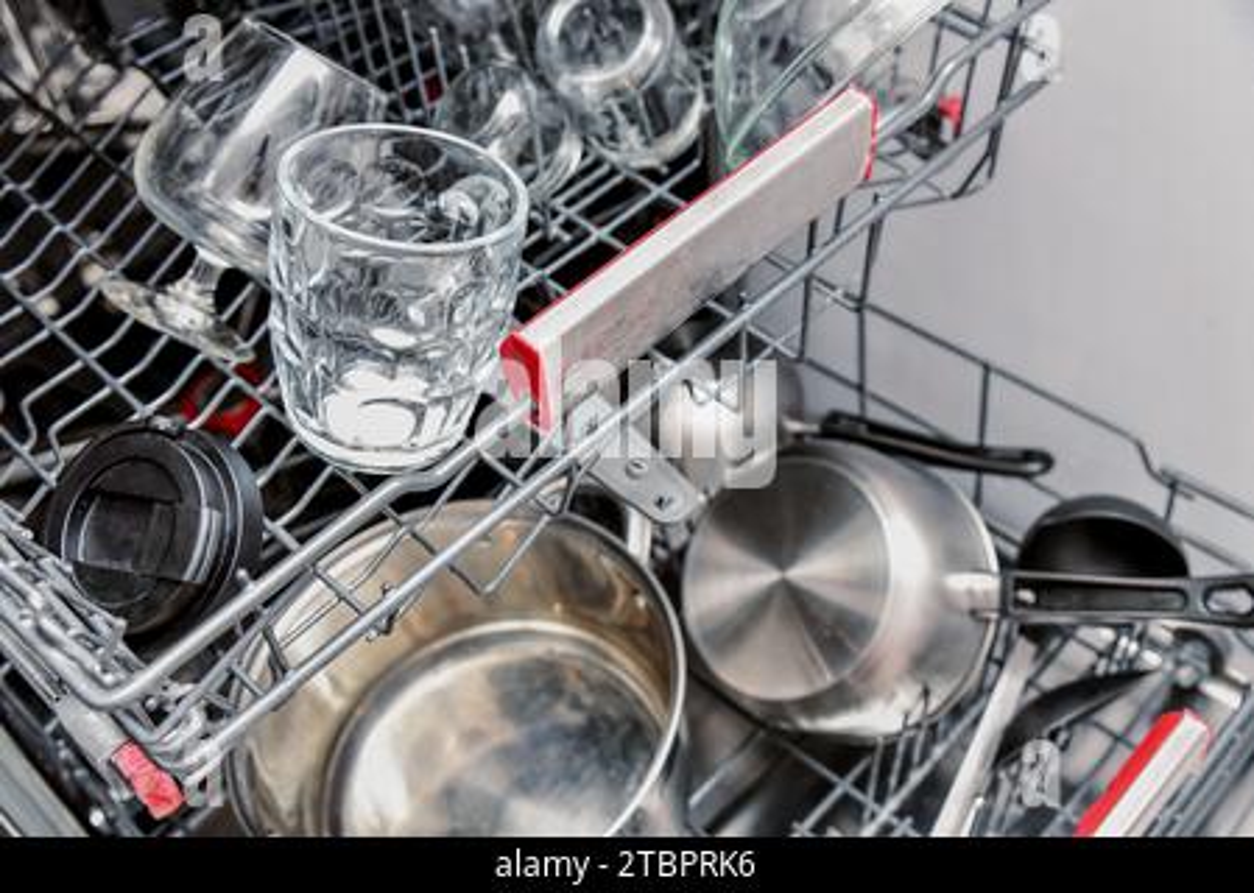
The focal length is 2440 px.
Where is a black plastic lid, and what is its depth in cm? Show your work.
Location: (157, 523)
Edges: (104, 606), (213, 436)
Apparent size = √((213 - 104)² + (606 - 436)²) = 202 px
Physical size ≈ 6.2 cm
Depth = focal length × physical size / apparent size = 2440 × 6.2 / 202 = 74.9 cm
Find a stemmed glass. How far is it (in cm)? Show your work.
Location: (230, 171)
Edges: (157, 327), (291, 40)
Apparent size = √((291 - 157)² + (327 - 40)²) = 317 px
Physical size ≈ 10.5 cm
Depth = focal length × physical size / apparent size = 2440 × 10.5 / 317 = 80.8 cm
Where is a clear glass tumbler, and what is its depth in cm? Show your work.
Location: (389, 288)
Edges: (370, 470), (406, 126)
Apparent size = √((406 - 370)² + (470 - 126)²) = 346 px
Physical size ≈ 10.5 cm
Depth = focal length × physical size / apparent size = 2440 × 10.5 / 346 = 74.0 cm
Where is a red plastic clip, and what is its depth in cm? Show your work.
Location: (149, 779)
Edges: (118, 749), (177, 810)
Apparent size = √((177 - 118)² + (810 - 749)²) = 85 px
Physical size ≈ 2.4 cm
Depth = focal length × physical size / apparent size = 2440 × 2.4 / 85 = 68.9 cm
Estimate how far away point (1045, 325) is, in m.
1.011
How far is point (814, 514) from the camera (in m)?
1.009
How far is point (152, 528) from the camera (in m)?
0.745
